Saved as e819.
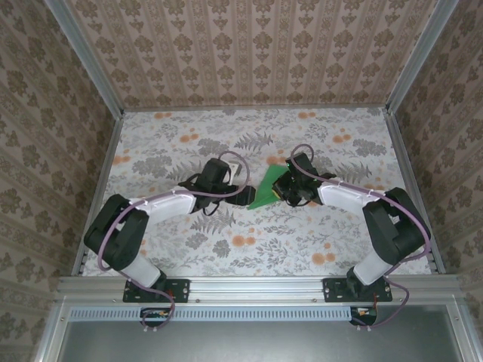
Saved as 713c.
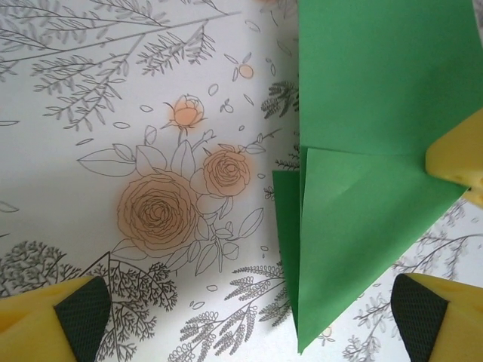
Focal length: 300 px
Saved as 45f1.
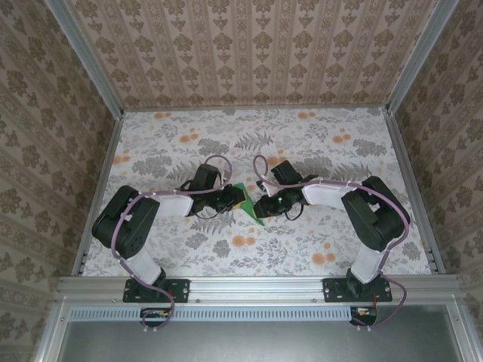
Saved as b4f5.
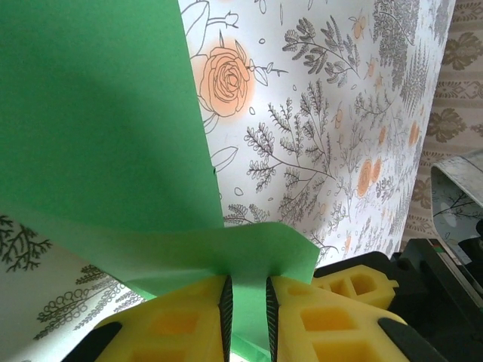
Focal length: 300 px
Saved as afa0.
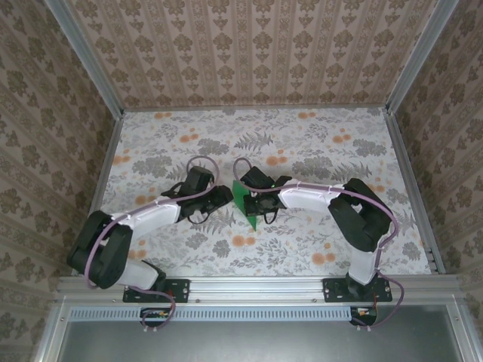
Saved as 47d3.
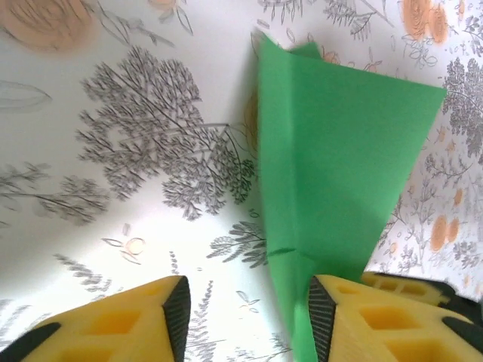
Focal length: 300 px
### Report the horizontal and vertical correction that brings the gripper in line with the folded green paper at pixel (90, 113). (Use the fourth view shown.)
0.04 m to the left, 0.06 m up

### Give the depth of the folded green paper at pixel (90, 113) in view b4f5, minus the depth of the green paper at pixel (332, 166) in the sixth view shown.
-0.07 m

